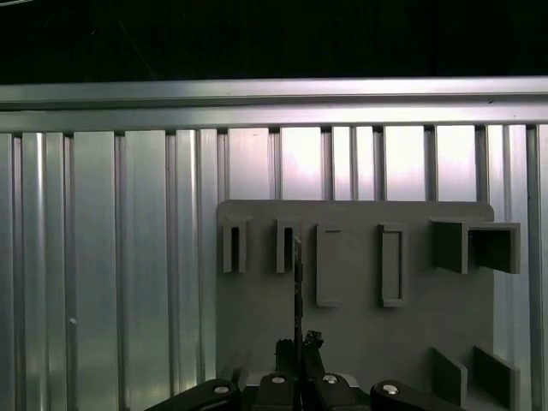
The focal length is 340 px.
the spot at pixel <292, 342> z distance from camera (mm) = 158
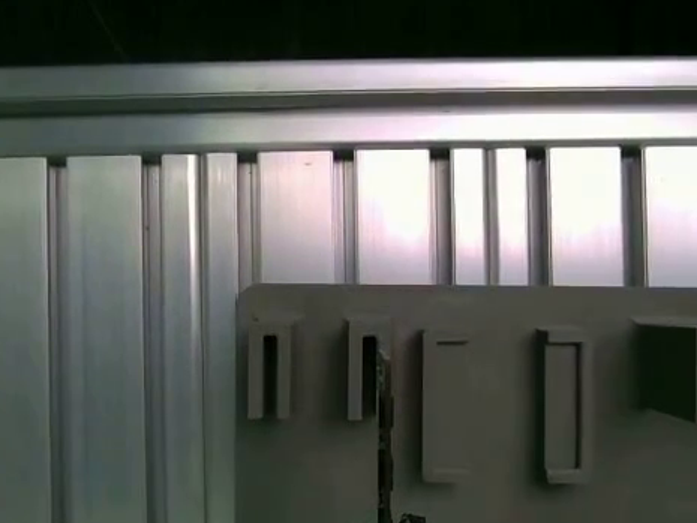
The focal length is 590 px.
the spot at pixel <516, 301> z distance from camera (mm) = 235
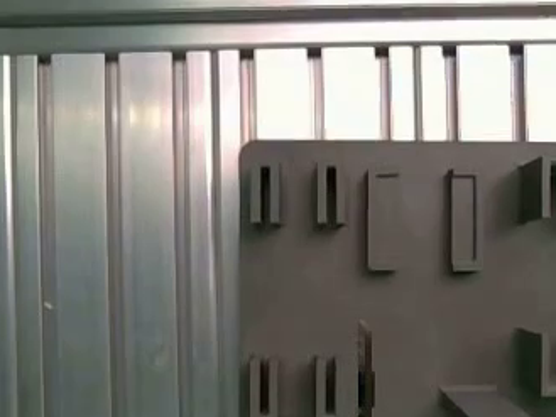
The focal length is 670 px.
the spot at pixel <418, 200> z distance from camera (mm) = 381
